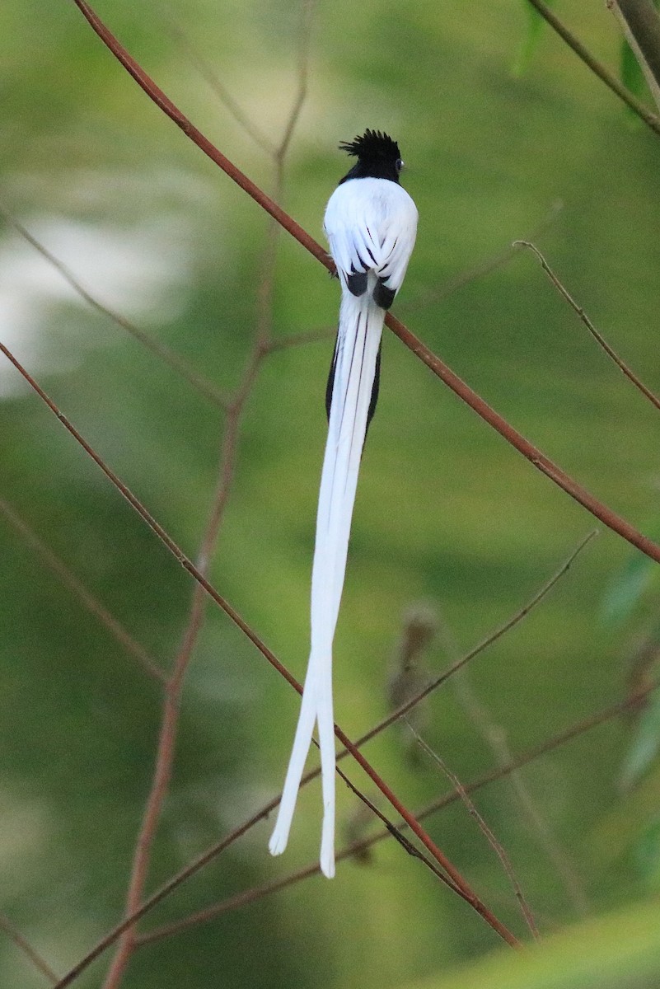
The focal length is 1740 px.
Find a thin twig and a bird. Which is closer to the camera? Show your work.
Thin twig: pixel (208, 549), depth ≈ 115.8 cm
Bird: pixel (352, 407), depth ≈ 94.3 cm
Compare the depths: 94.3 < 115.8
Answer: bird
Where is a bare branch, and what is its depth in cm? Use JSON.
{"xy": [481, 827], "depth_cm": 94.4}
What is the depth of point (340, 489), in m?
0.908
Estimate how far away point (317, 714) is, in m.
0.849
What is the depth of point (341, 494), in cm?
90.6
